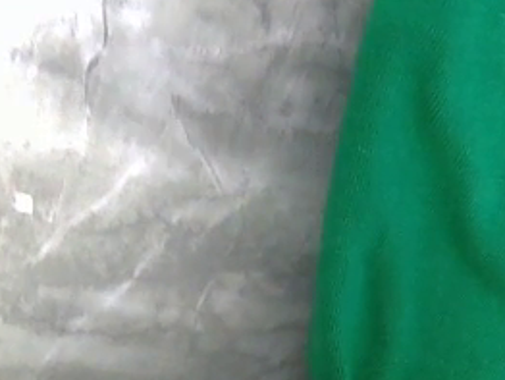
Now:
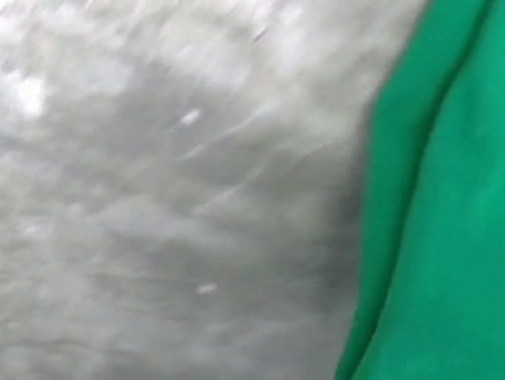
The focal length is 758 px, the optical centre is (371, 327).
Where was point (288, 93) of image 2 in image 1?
[164, 140]
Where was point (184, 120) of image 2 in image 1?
[14, 210]
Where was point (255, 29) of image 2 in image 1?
[80, 55]
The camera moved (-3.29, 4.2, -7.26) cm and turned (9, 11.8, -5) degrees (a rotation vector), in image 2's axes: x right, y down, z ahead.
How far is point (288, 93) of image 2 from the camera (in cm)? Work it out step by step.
In image 1: (164, 140)
Lens distortion: small
Corrected for the turn = (164, 140) rotated by (-9, -11.8, 5) degrees = (6, 228)
Disparity in x = 6 − 288 = -282 px
Pixels from centre = 6 − 371 = -365 px
Depth = (focal length × move right − pixels from centre × move ahead) ÷ disparity = (758 × (-3.29) − (-365) × (-7.26)) ÷ (-282) = (-2493.82 − 2649.9) ÷ (-282) = -5143.72 ÷ (-282) = 18.2 cm
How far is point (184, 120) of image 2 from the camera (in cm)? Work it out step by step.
In image 1: (14, 210)
Lens distortion: small
Corrected for the turn = (14, 210) rotated by (-9, -11.8, 5) degrees = (-184, 282)
Disparity in x = -184 − 184 = -368 px
Pixels from centre = -184 − 371 = -555 px
Depth = (focal length × move right − pixels from centre × move ahead) ÷ disparity = (758 × (-3.29) − (-555) × (-7.26)) ÷ (-368) = (-2493.82 − 4029.3) ÷ (-368) = -6523.12 ÷ (-368) = 17.7 cm
